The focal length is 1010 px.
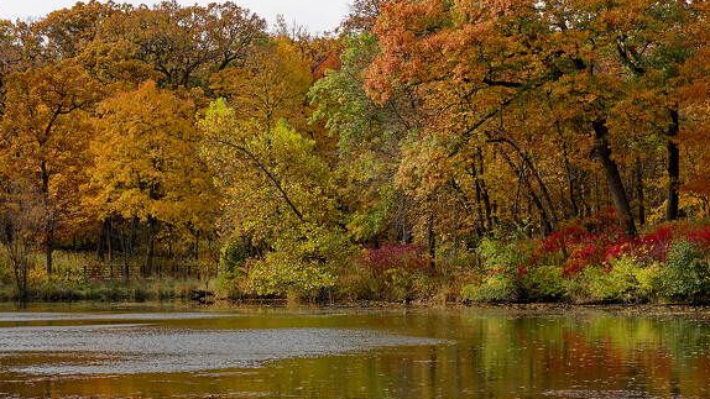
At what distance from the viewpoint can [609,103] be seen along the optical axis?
3504 cm

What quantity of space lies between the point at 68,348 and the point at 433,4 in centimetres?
2071

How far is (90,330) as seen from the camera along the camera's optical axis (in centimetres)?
2420

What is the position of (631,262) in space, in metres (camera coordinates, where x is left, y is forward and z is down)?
(-8.48, 32.29, 1.95)

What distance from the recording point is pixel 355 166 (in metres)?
43.2

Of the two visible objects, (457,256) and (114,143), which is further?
(114,143)

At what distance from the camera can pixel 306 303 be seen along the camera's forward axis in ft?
128

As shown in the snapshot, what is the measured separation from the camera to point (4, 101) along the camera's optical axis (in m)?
58.5

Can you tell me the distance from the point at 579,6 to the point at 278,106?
948 inches

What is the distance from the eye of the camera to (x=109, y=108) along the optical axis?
5513 centimetres

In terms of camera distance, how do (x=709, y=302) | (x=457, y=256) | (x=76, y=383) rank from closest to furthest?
1. (x=76, y=383)
2. (x=709, y=302)
3. (x=457, y=256)

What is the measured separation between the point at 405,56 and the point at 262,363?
70.5 feet

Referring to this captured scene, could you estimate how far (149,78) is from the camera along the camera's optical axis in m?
64.4

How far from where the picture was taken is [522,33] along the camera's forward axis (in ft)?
113

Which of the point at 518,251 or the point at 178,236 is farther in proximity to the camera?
the point at 178,236

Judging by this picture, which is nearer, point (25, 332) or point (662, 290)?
point (25, 332)

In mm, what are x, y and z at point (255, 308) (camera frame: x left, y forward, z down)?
(3627, 36657, 3967)

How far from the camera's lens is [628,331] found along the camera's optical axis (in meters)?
22.0

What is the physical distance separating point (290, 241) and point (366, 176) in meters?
5.17

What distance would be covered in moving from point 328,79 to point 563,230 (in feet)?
49.5

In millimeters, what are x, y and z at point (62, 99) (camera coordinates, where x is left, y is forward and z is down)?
(16571, 56145, -5702)

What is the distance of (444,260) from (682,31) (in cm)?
1172

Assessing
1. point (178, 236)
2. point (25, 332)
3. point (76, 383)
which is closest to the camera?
point (76, 383)
